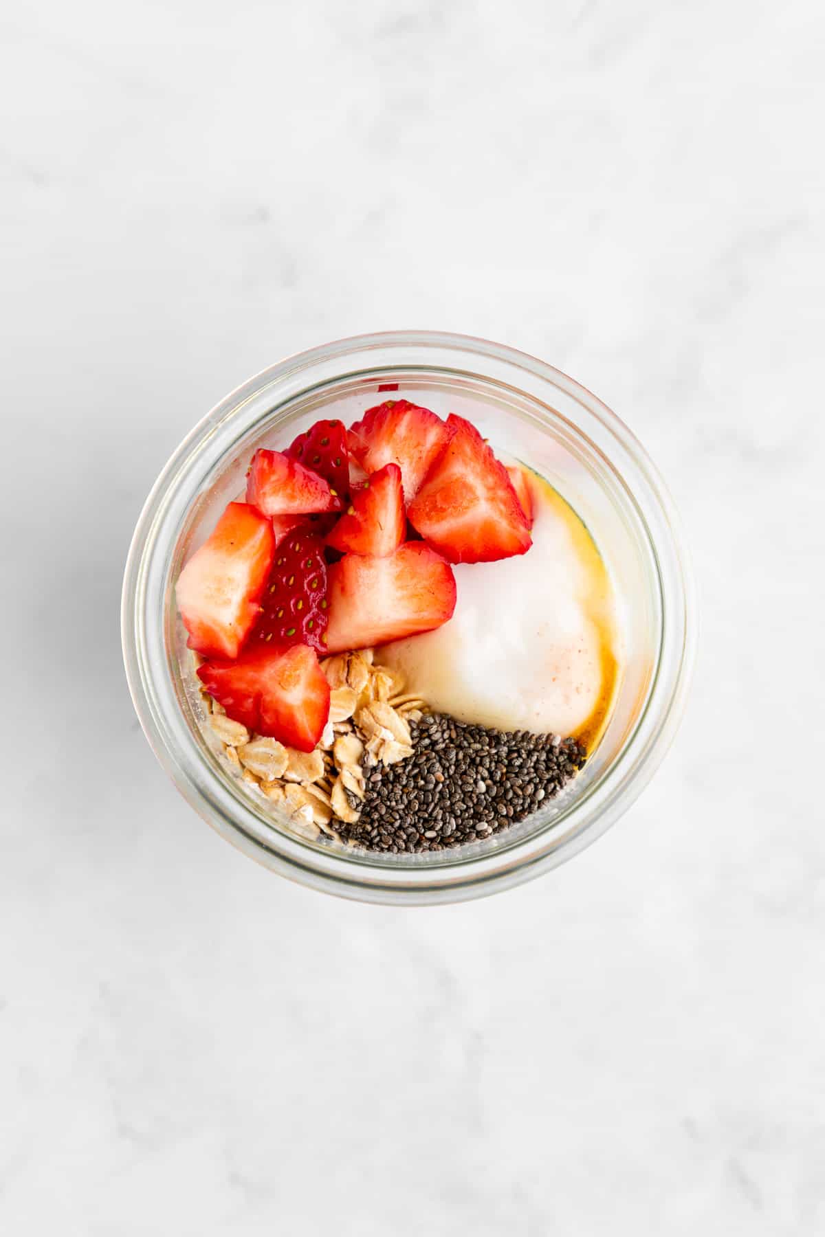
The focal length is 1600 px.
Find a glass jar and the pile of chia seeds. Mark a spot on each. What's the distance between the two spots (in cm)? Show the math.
Glass jar: at (518, 431), depth ≈ 32.8 cm
Pile of chia seeds: at (460, 785), depth ≈ 31.3 cm
Offset in the image plane ≈ 7.2 cm
Depth offset = 32.8 - 31.3 = 1.5 cm
Total distance = sqrt(offset in the image plane^2 + depth offset^2) = sqrt(7.2^2 + 1.5^2) = 7.4 cm
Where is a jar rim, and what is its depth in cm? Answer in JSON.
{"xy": [166, 701], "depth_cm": 30.8}
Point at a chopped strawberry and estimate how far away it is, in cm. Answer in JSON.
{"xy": [227, 581], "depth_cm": 29.9}
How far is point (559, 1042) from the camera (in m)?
0.342
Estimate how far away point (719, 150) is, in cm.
34.1
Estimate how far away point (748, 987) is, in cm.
34.4
